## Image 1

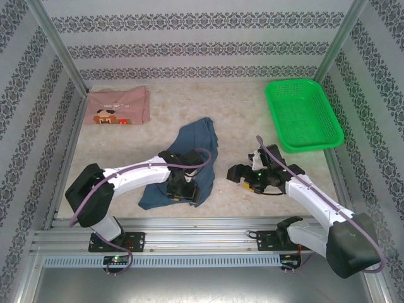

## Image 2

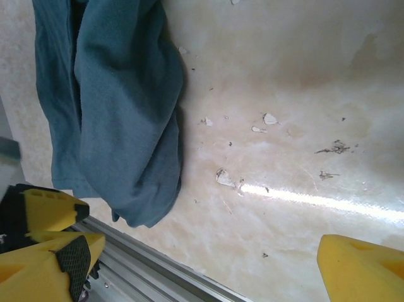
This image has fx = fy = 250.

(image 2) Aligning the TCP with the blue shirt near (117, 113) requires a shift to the left.
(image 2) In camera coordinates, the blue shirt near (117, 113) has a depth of 16.0 cm.
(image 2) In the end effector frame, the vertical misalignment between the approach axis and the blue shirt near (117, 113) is 2.6 cm up.
